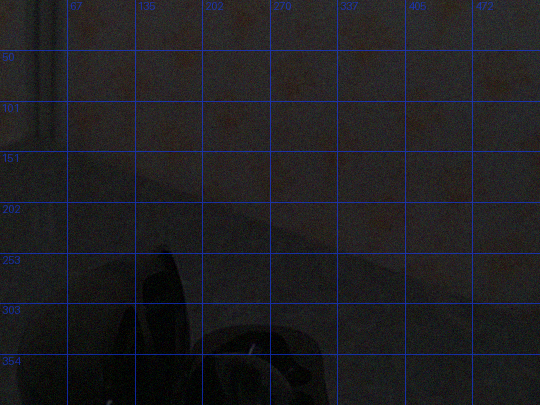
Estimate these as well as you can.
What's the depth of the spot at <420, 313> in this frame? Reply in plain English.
Approximately 63.0 cm.
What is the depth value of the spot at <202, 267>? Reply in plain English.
Depth: 63.2 cm.
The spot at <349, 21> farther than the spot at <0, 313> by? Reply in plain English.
By about 17.1 cm.
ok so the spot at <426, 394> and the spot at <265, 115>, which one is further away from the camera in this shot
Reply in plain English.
That would be the spot at <265, 115>.
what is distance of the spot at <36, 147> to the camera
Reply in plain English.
The camera is 81.1 cm from the spot at <36, 147>.
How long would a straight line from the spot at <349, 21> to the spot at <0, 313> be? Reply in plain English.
About 45.1 cm.
